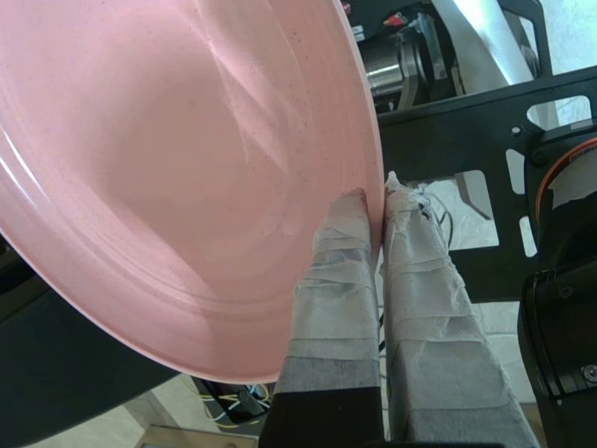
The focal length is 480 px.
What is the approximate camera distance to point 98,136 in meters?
0.218

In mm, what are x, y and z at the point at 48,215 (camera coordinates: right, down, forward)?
(-114, -4, 227)

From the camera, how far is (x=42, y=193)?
22.5cm

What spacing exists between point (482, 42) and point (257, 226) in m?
0.655

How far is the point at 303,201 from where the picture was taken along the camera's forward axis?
186 mm

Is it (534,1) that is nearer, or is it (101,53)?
(101,53)

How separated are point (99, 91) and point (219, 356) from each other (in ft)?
0.408

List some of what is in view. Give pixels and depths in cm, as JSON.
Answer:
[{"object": "plate", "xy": [140, 143], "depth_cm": 21.6}]

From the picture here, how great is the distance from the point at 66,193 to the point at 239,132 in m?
0.093

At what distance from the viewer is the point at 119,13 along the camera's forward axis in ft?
0.614

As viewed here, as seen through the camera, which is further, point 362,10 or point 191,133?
point 362,10

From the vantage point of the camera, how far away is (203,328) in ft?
0.734

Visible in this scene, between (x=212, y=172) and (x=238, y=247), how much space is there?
0.117 ft

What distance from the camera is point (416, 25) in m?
0.742

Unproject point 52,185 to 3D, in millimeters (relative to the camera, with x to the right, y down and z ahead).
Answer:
(-111, -17, 225)

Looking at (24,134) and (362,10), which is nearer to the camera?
(24,134)

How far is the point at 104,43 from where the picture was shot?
19.6 cm

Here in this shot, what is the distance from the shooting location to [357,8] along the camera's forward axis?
75.5cm
